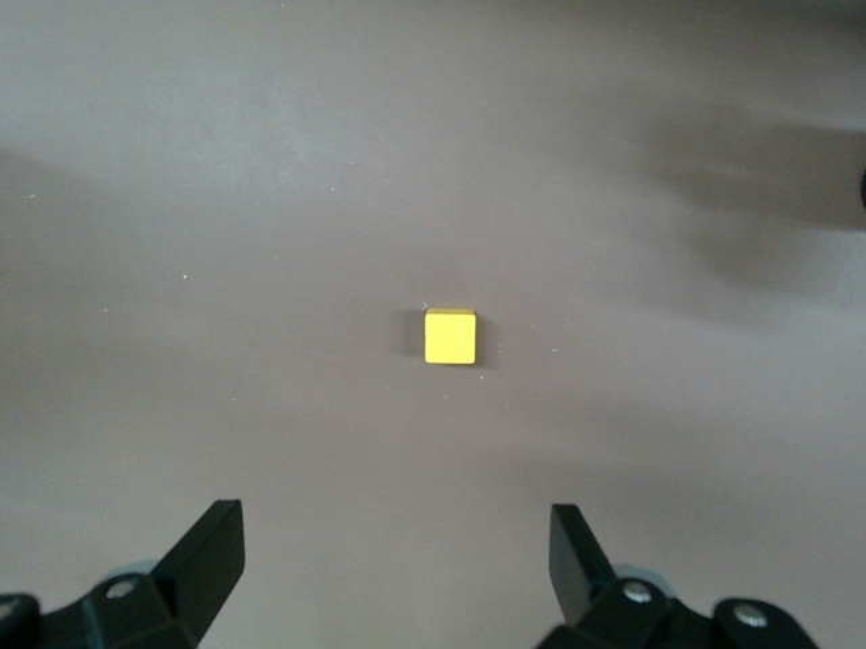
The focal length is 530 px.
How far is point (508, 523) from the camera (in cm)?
60.1
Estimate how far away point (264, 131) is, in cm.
54.6
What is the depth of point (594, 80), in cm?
52.1
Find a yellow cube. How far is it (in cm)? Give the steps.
Position in the image: (449, 327)
Edges: (450, 310), (450, 363)
Span in the image = 363 − 310 = 53 px
Actual span ≈ 5.3 cm
Depth = focal length × actual span / span in the image = 530 × 5.3 / 53 = 53.0 cm
